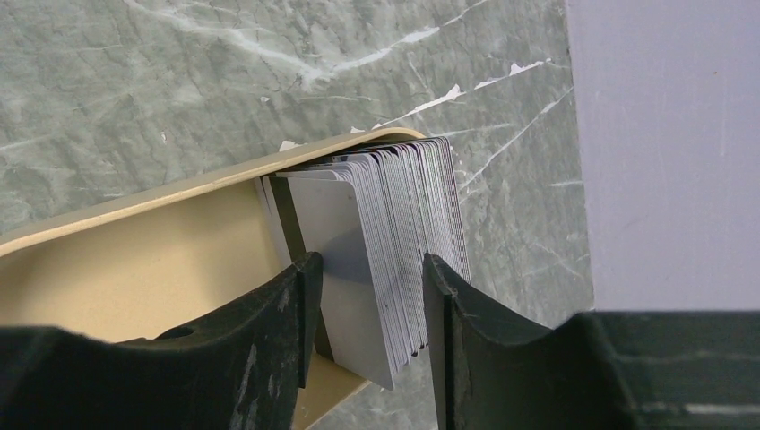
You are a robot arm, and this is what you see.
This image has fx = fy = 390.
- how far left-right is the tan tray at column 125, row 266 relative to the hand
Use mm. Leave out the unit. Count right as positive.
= -89
